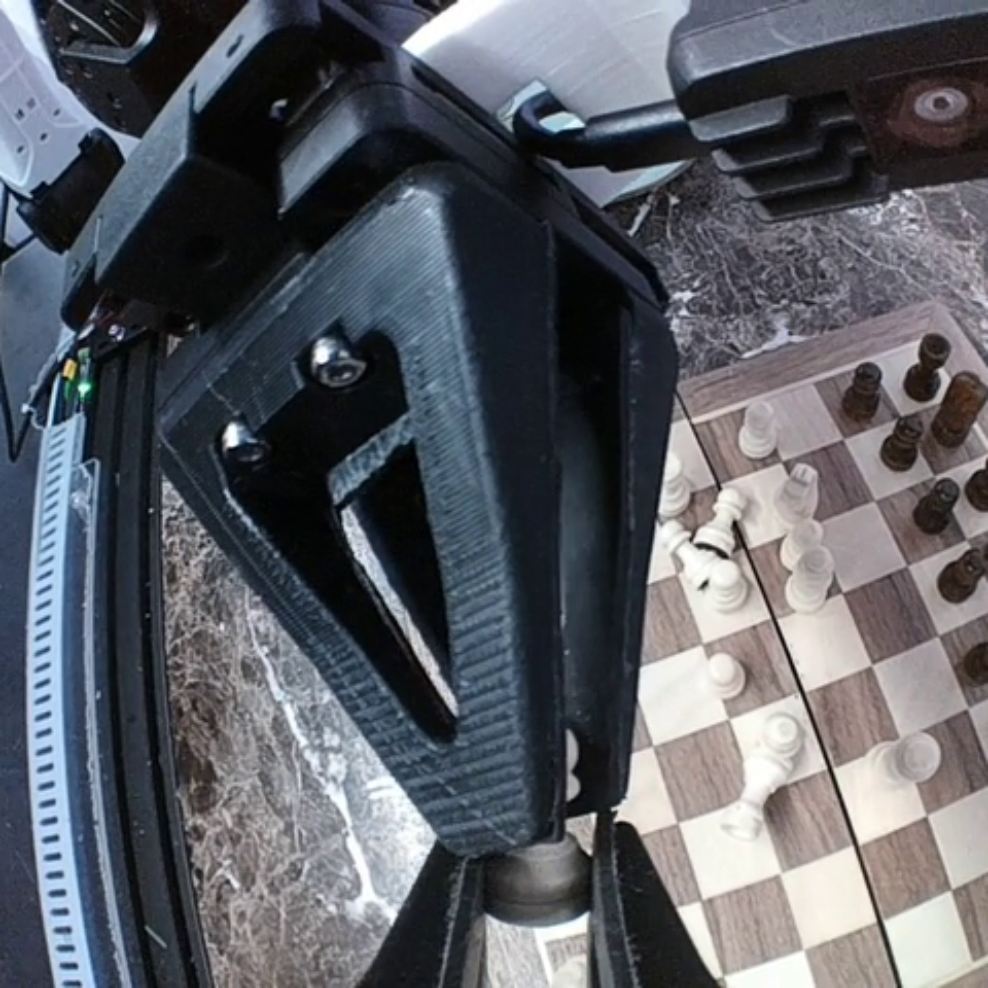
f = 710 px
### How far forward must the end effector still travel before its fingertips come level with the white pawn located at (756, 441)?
around 20.0 centimetres

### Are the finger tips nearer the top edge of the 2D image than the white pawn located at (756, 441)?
no

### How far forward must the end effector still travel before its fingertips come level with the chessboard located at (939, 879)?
around 5.8 centimetres

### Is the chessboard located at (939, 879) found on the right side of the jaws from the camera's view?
yes

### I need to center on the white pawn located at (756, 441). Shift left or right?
right

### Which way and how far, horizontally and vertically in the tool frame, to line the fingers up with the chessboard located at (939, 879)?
right: 14.4 centimetres, then down: 12.2 centimetres

